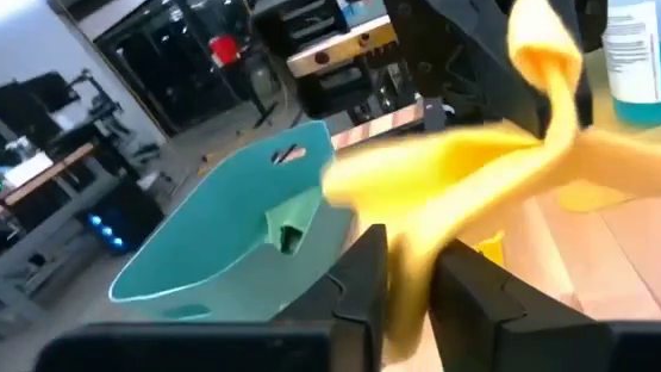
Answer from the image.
If one arm comes in from the left edge of the photo and another from the right, which arm is farther from the white label @ column 629, row 38, right or left?

left

If the camera swivels sideways, in which direction, left or right, does the white label @ column 629, row 38 get centred before it is lost?

right

